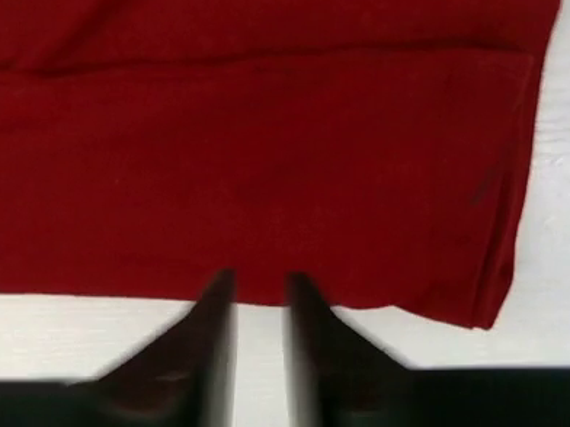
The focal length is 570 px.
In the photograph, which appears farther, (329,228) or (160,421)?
(329,228)

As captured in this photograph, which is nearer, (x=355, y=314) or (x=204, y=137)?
(x=204, y=137)

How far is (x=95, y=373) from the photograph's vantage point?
0.276 metres

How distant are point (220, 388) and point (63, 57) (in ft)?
0.558

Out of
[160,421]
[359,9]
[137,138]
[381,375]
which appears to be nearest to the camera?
[160,421]

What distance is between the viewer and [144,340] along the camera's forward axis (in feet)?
0.870

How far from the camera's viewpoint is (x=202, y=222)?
0.769 feet

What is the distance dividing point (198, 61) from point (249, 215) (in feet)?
0.210

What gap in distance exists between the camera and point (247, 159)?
0.222m

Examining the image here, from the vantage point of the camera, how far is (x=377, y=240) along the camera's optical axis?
23.0 centimetres

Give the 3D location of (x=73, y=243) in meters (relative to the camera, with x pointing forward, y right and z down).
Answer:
(0.244, -0.091, 0.013)

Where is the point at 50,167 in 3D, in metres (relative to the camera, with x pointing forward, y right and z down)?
(0.231, -0.097, -0.019)

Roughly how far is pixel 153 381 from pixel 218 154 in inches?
5.98

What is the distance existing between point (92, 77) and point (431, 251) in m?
0.148

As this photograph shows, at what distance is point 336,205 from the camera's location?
226 mm

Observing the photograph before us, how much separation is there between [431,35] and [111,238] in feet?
0.494

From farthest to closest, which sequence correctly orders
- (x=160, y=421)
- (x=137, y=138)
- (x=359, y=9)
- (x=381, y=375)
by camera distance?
1. (x=137, y=138)
2. (x=359, y=9)
3. (x=381, y=375)
4. (x=160, y=421)

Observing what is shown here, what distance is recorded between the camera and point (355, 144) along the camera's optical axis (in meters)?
0.216

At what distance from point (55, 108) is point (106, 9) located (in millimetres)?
45

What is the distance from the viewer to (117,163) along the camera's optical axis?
0.749ft

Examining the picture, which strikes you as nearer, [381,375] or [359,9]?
[381,375]

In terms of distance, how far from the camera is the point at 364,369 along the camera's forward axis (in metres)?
0.083

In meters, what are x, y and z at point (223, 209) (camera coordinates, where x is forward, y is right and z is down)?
(0.231, -0.025, -0.002)
